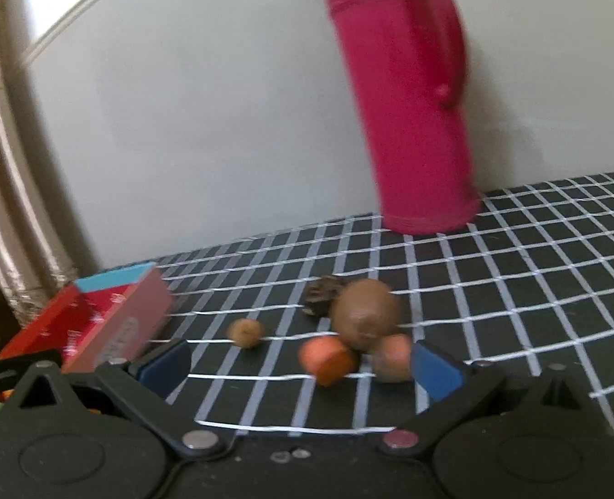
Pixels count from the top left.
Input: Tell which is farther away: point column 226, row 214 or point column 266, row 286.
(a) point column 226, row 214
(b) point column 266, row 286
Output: (a)
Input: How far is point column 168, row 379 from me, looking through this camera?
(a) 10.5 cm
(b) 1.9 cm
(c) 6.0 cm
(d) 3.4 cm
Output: (a)
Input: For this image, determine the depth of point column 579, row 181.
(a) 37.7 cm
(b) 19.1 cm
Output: (a)
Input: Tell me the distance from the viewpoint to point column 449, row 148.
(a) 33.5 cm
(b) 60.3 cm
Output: (a)
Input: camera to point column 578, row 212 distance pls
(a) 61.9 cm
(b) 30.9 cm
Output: (b)
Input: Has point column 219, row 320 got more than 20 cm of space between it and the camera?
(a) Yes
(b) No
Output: (a)
